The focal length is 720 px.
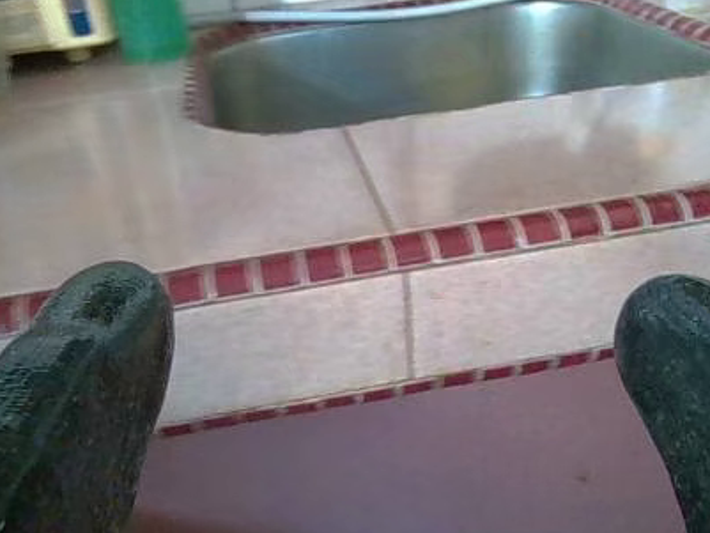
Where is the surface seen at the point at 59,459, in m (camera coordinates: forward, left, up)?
(0.065, 0.027, -0.018)

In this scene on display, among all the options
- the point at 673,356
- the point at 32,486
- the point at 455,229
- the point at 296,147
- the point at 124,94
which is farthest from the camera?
the point at 124,94

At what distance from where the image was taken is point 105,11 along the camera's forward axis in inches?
23.28

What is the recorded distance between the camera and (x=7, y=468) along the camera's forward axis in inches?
2.36

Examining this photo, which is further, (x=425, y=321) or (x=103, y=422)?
(x=425, y=321)

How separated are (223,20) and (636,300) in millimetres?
680

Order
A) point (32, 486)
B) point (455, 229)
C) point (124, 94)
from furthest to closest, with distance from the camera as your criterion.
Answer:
point (124, 94) > point (455, 229) > point (32, 486)

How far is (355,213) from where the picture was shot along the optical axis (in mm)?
336

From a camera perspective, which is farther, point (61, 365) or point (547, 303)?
point (547, 303)

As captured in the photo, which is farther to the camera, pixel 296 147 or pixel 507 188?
pixel 296 147

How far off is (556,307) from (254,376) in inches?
5.52

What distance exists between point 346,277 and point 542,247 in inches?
3.41

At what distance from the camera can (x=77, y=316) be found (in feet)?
0.268

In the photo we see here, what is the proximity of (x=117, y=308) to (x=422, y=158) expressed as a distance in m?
0.312

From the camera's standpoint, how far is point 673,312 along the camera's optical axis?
0.292 feet

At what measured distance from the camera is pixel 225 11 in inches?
30.17

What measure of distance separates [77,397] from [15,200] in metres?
0.357

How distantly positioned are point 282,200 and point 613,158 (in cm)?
17.0

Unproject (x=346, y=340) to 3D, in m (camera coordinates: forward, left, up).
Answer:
(0.316, 0.004, -0.033)

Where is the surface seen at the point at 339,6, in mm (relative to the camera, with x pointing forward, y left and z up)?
(745, 17, 273)

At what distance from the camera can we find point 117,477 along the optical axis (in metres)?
0.080

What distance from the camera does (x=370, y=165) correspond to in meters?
0.383

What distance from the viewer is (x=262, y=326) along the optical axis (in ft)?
0.997
